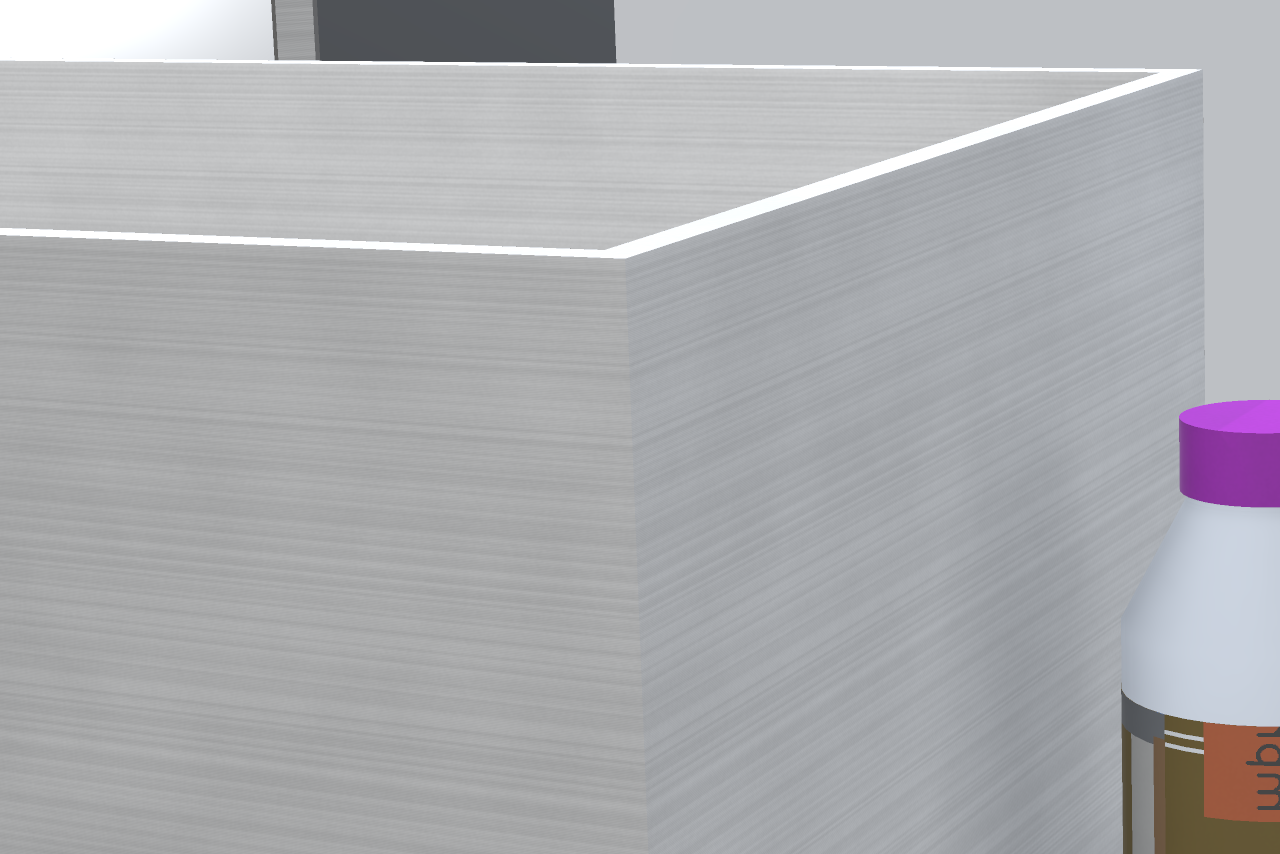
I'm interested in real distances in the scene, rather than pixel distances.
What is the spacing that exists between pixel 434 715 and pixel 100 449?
0.068 metres

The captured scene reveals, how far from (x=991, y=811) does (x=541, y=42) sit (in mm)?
1516

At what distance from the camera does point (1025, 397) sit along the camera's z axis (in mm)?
636

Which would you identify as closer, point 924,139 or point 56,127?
point 924,139

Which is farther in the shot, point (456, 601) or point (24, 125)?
point (24, 125)

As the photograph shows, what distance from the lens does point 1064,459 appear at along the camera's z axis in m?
0.657

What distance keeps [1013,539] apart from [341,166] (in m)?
0.235

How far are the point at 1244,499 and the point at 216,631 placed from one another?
7.16 inches

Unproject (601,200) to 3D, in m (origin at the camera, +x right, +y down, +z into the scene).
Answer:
(-0.009, -0.050, 0.779)

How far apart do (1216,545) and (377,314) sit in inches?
6.69

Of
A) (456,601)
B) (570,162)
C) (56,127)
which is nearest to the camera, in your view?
(456,601)

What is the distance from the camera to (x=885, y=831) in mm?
588

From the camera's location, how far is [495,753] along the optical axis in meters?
0.517

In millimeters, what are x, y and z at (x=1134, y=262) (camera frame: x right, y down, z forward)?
(97, -32, 686)

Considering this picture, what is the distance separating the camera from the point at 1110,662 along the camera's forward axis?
0.687 metres

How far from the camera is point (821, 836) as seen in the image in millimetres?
564

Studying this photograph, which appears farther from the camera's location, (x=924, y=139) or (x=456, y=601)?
(x=924, y=139)

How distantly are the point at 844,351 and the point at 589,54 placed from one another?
157.2 cm

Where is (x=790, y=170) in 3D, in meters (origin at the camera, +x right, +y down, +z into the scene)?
(0.033, -0.055, 0.757)

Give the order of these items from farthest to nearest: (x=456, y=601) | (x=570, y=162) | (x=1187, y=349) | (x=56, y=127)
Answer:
(x=56, y=127)
(x=570, y=162)
(x=1187, y=349)
(x=456, y=601)

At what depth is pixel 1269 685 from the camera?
23.46 inches

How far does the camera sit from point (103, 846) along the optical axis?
554 millimetres

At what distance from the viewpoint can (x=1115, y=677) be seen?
69.0 centimetres
